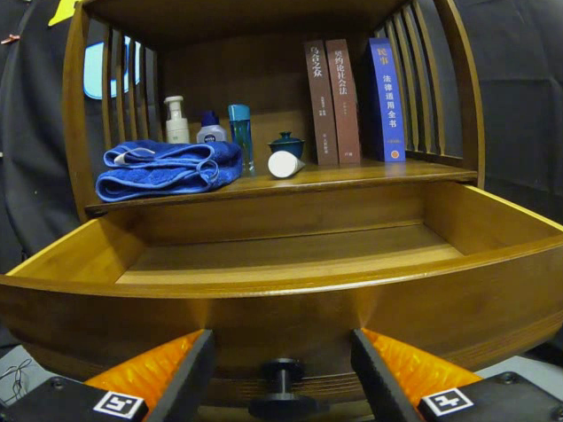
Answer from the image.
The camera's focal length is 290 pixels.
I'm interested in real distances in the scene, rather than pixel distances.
Please give distance of the point at (209, 10) from the point at (362, 218). -> 516 millimetres.
Please give distance of the point at (293, 337) from the point at (188, 298). -> 55 millimetres.
Please give distance of the point at (59, 141) from the countertop at pixel (349, 176). -> 1174 millimetres.
